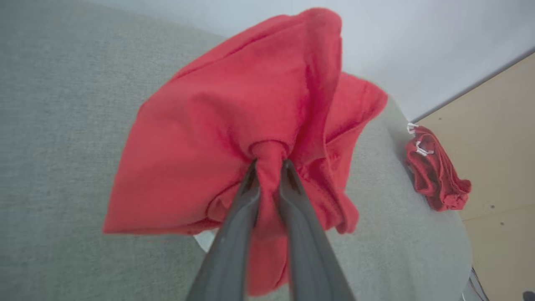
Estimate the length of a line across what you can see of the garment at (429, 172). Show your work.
Actual span ~ 6.9 cm
Opposite edges: (414, 185), (449, 158)
Span in the image = sqrt((449 - 414)**2 + (185 - 158)**2) = 44 px
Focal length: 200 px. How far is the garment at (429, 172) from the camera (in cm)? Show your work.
Distance = focal length * actual span / span in the image = 200 * 6.9 / 44 = 31.4 cm
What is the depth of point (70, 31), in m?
0.177
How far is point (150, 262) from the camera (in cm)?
13.1
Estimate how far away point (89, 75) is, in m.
0.165
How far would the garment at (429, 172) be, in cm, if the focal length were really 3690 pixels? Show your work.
Distance = focal length * actual span / span in the image = 3690 * 6.9 / 44 = 578.7 cm
